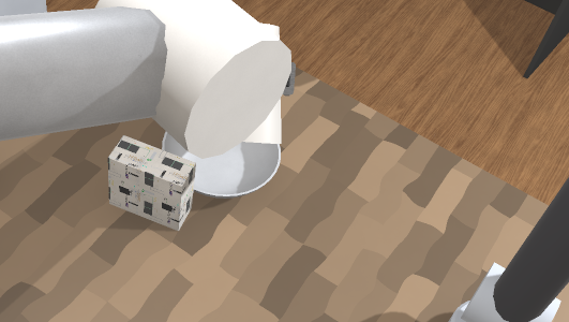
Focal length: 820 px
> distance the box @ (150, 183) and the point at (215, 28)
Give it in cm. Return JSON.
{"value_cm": 62.2}
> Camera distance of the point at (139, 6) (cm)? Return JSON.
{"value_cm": 43.3}
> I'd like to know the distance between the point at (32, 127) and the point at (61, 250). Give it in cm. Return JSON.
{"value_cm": 66.4}
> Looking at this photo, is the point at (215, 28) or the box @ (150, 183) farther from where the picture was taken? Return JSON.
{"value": "box @ (150, 183)"}
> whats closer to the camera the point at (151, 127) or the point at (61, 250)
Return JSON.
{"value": "point at (61, 250)"}
